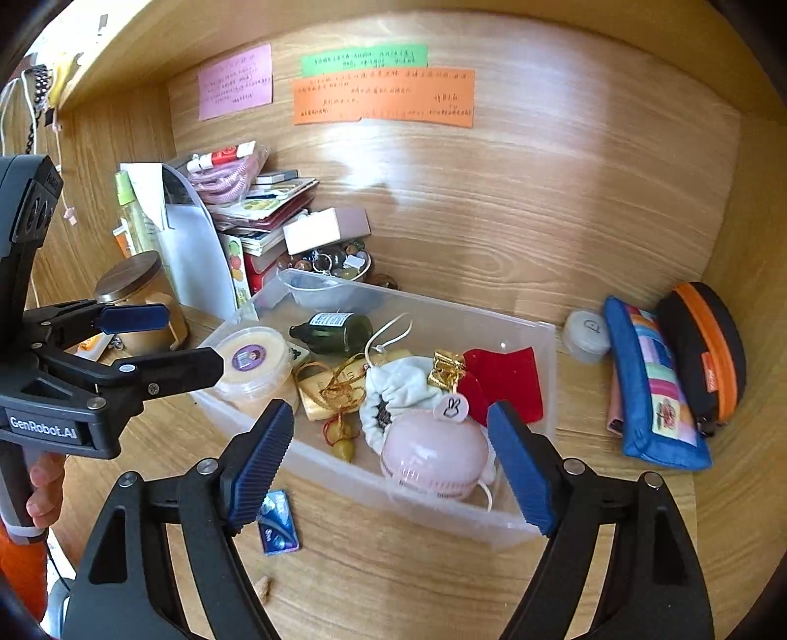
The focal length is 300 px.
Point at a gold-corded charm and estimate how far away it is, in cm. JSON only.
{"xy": [337, 394], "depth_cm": 23.1}
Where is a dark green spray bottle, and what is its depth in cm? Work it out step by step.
Location: (334, 333)
Endpoints: (327, 355), (333, 313)
Apparent span = √((333 - 327)² + (355 - 313)²) = 42 px
Real span ≈ 3.8 cm
Distance = focal length · real span / apparent span = 300 · 3.8 / 42 = 27.1 cm
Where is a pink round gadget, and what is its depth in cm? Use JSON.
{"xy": [433, 457], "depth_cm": 14.6}
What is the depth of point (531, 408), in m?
0.176
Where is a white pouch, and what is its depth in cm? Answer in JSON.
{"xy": [399, 389], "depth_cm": 20.5}
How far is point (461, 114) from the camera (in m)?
0.241
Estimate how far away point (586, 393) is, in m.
0.261
